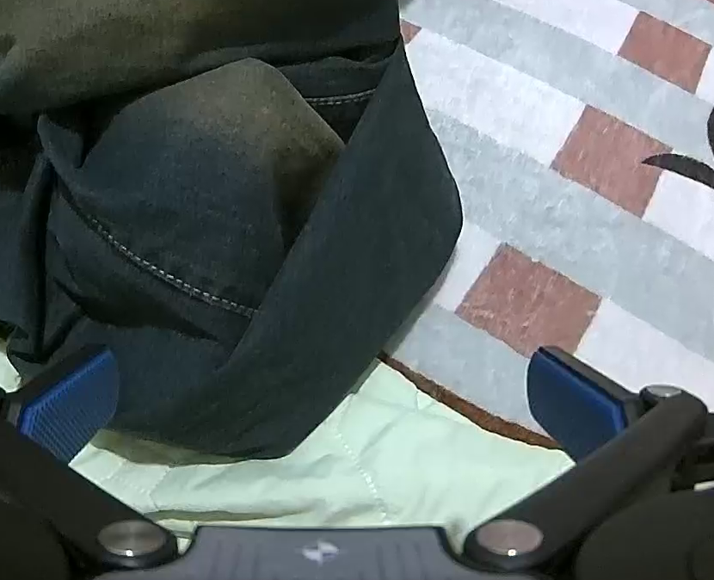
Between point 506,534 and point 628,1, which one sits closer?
point 506,534

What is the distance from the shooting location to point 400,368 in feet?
1.10

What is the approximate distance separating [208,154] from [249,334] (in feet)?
0.26

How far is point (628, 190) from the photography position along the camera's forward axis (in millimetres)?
369

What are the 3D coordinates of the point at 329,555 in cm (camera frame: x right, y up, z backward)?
(-0.3, -2.8, -6.4)

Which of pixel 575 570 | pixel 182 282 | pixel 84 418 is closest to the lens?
pixel 575 570

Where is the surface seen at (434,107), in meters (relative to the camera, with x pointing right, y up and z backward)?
(0.050, 0.113, -0.389)

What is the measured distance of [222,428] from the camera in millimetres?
288

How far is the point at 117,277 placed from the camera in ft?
0.93

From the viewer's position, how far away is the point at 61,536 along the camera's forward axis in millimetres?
63

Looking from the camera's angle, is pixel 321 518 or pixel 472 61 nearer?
pixel 321 518

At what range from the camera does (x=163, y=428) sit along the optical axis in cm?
28.2

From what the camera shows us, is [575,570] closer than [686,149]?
Yes

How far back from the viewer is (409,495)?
11.65 inches

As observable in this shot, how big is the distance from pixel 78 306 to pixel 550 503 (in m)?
0.29

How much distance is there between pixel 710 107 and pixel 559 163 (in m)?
0.14

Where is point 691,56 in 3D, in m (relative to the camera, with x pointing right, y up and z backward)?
(0.259, 0.170, -0.420)

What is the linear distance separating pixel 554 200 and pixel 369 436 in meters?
0.17

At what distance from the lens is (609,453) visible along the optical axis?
0.08 m

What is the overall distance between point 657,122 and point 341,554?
411mm

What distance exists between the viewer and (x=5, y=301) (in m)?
0.31

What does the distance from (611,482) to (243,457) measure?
252 mm

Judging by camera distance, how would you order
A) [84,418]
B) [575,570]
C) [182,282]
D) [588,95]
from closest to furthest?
[575,570] < [84,418] < [182,282] < [588,95]
